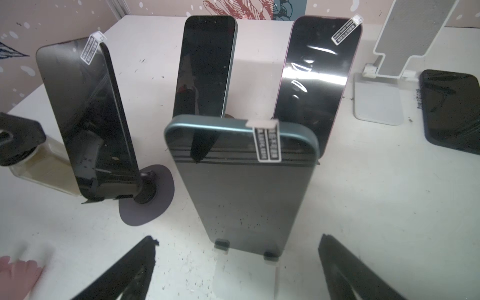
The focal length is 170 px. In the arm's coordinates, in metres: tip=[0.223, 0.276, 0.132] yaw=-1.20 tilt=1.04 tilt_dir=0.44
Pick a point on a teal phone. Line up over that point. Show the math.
Teal phone: at (247, 194)
Going straight down, the gripper lands at: (247, 251)
Gap right in the picture ~ 0.007 m
Gap up in the picture ~ 0.023 m
Picture right, in the arm's axes = (cos(yaw), sin(yaw)) = (cos(-1.20), sin(-1.20)) = (0.362, -0.932)
Picture up, in the arm's axes = (-sin(yaw), cos(yaw)) = (0.932, 0.362)
Move = gap right * picture right + gap up * picture up = 0.007 * (0.362, -0.932) + 0.023 * (0.932, 0.362) = (0.024, 0.002) m
New position = tip + move = (0.223, 0.276) + (0.024, 0.002) = (0.247, 0.278) m
Distance to move = sqrt(0.024**2 + 0.002**2) = 0.024 m
Already lined up (within 0.02 m)? 0.024 >= 0.02, so no
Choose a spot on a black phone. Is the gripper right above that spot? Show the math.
Black phone: at (80, 85)
Going straight down, the gripper lands at: (247, 251)
Gap right in the picture ~ -0.146 m
Gap up in the picture ~ 0.126 m
Picture right, in the arm's axes = (cos(yaw), sin(yaw)) = (cos(-1.20), sin(-1.20)) = (0.362, -0.932)
Picture up, in the arm's axes = (-sin(yaw), cos(yaw)) = (0.932, 0.362)
Move = gap right * picture right + gap up * picture up = -0.146 * (0.362, -0.932) + 0.126 * (0.932, 0.362) = (0.065, 0.182) m
New position = tip + move = (0.223, 0.276) + (0.065, 0.182) = (0.288, 0.458) m
Distance to move = sqrt(0.065**2 + 0.182**2) = 0.193 m
Lined up (within 0.02 m)? 0.193 >= 0.02, so no
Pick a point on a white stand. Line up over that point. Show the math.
White stand: at (377, 104)
Going straight down, the gripper lands at: (247, 251)
Gap right in the picture ~ 0.217 m
Gap up in the picture ~ 0.190 m
Picture right, in the arm's axes = (cos(yaw), sin(yaw)) = (cos(-1.20), sin(-1.20)) = (0.362, -0.932)
Picture up, in the arm's axes = (-sin(yaw), cos(yaw)) = (0.932, 0.362)
Move = gap right * picture right + gap up * picture up = 0.217 * (0.362, -0.932) + 0.190 * (0.932, 0.362) = (0.256, -0.133) m
New position = tip + move = (0.223, 0.276) + (0.256, -0.133) = (0.479, 0.143) m
Distance to move = sqrt(0.256**2 + (-0.133)**2) = 0.288 m
Already lined up (within 0.02 m)? 0.288 >= 0.02, so no
